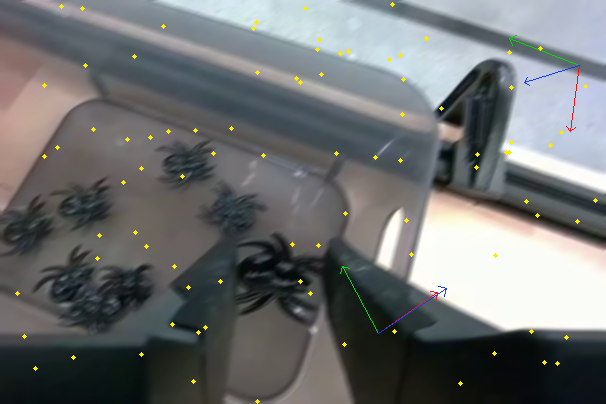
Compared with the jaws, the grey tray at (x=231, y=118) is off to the left.
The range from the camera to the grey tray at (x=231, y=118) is 8.4 in.
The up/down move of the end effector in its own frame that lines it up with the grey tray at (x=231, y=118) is 0.9 in up.
